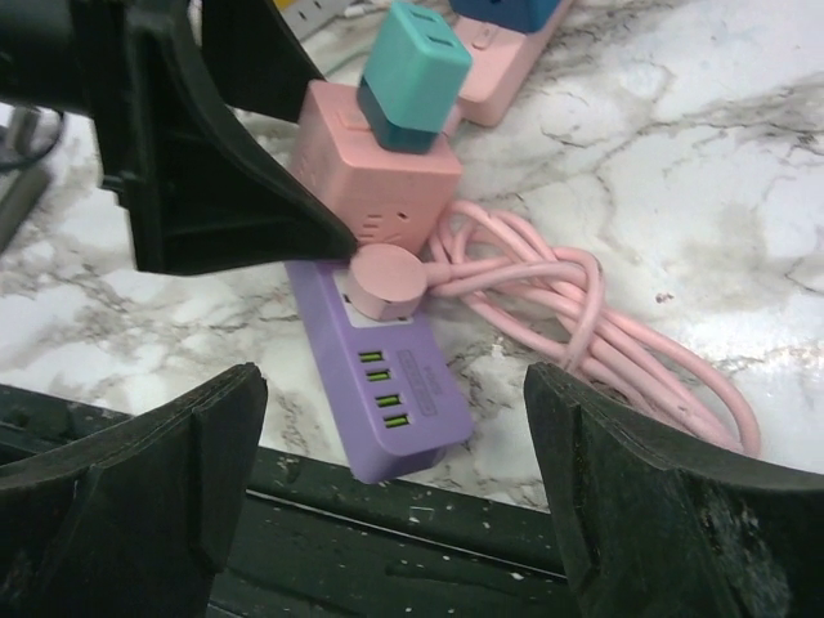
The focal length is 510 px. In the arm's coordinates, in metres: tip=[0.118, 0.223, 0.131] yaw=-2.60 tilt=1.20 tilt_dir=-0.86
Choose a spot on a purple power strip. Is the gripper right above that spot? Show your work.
Purple power strip: at (395, 399)
Going straight down, the gripper lands at: (498, 414)
Gap right in the image ≈ -0.031 m
Gap up in the image ≈ 0.003 m
Image right, in the arm's axes = (cos(yaw), sin(yaw)) = (cos(-2.60), sin(-2.60)) = (-0.857, -0.516)
Image up, in the arm's axes = (-sin(yaw), cos(yaw)) = (0.516, -0.857)
Move = gap right * image right + gap up * image up = -0.031 * (-0.857, -0.516) + 0.003 * (0.516, -0.857) = (0.028, 0.013) m
Target = tip + move = (0.118, 0.223) + (0.028, 0.013) = (0.146, 0.236) m
Distance to move = sqrt(0.028^2 + 0.013^2) = 0.031 m
Lined up (within 0.02 m)? 0.031 >= 0.02, so no
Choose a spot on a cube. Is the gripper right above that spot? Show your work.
Cube: at (390, 198)
Going straight down, the gripper lands at: (498, 414)
Gap right in the image ≈ -0.024 m
Gap up in the image ≈ 0.088 m
Image right, in the arm's axes = (cos(yaw), sin(yaw)) = (cos(-2.60), sin(-2.60)) = (-0.857, -0.516)
Image up, in the arm's axes = (-sin(yaw), cos(yaw)) = (0.516, -0.857)
Move = gap right * image right + gap up * image up = -0.024 * (-0.857, -0.516) + 0.088 * (0.516, -0.857) = (0.066, -0.063) m
Target = tip + move = (0.118, 0.223) + (0.066, -0.063) = (0.184, 0.160) m
Distance to move = sqrt(0.066^2 + (-0.063)^2) = 0.091 m
Lined up (within 0.02 m)? 0.091 >= 0.02, so no
